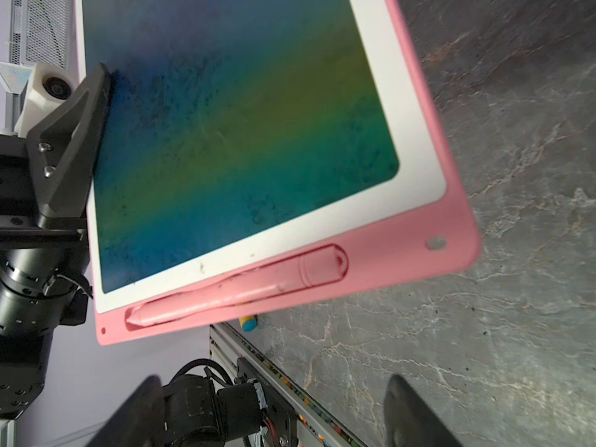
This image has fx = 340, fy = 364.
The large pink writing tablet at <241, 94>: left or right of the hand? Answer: left
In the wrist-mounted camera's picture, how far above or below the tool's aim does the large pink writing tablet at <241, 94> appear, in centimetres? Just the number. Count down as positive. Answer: -6.6
